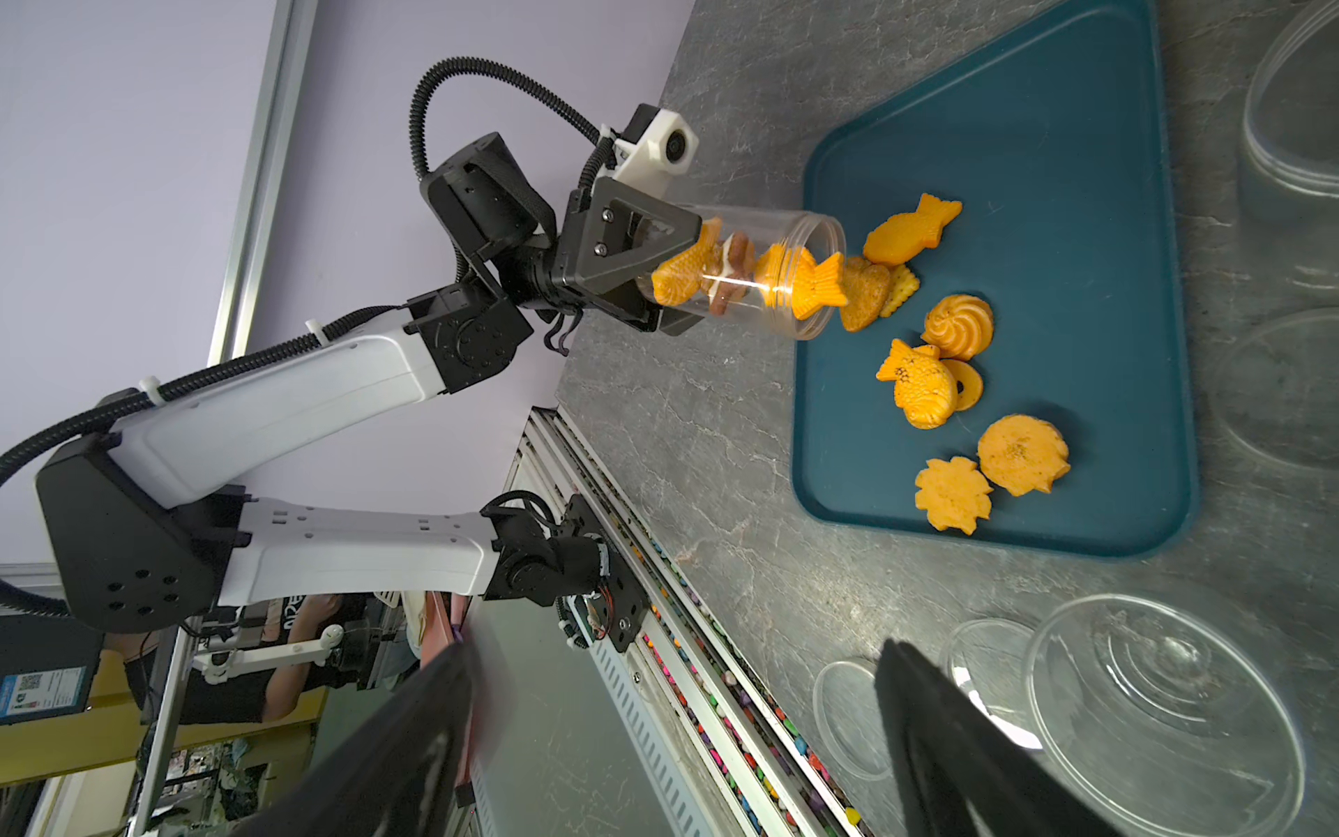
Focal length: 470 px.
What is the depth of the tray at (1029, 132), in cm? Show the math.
Actual span ~ 30.7 cm
Edges: (995, 40), (995, 544)
Apparent span = 544 - 40 = 504 px
Distance = focal length * actual span / apparent span = 470 * 30.7 / 504 = 28.6 cm
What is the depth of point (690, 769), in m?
0.421
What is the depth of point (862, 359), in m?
0.358
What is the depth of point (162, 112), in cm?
43.6
